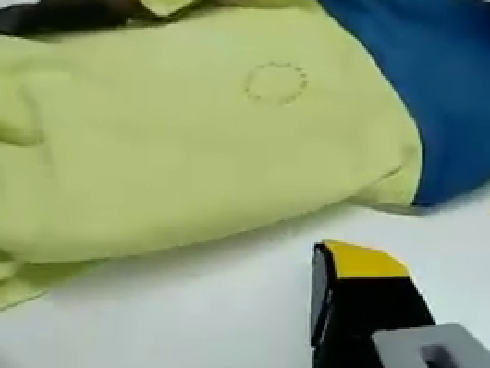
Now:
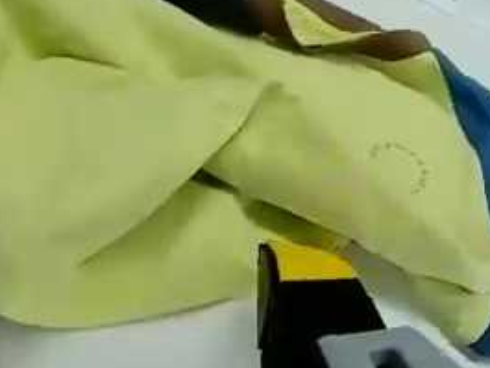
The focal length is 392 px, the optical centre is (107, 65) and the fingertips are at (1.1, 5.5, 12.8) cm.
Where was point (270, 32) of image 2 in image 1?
[134, 16]
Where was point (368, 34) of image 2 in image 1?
out of view
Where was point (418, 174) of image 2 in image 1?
[298, 79]
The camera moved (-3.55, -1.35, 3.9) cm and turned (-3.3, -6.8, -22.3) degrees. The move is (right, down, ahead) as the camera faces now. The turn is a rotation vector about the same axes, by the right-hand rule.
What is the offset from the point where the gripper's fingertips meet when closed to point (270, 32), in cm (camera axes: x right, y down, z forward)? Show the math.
Match in image 1: (134, 16)
Lens distortion: too large to triangulate
Depth: about 23.5 cm
Right of the camera: about 10.5 cm
Down from the camera: about -2.1 cm
From the fingertips = (right, down, depth) - fingertips = (10.5, -2.1, 23.5) - (1.1, 5.5, 12.8) = (9.4, -7.6, 10.7) cm
Would closing now pinch that exact spot? no
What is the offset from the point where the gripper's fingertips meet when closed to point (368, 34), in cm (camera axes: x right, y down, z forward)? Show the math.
Match in image 1: out of view, so can't triangulate
Depth: about 20.5 cm
Right of the camera: about 16.4 cm
Down from the camera: about -2.0 cm
From the fingertips = (right, down, depth) - fingertips = (16.4, -2.0, 20.5) - (1.1, 5.5, 12.8) = (15.3, -7.5, 7.7) cm
Would closing now pinch that exact spot? no
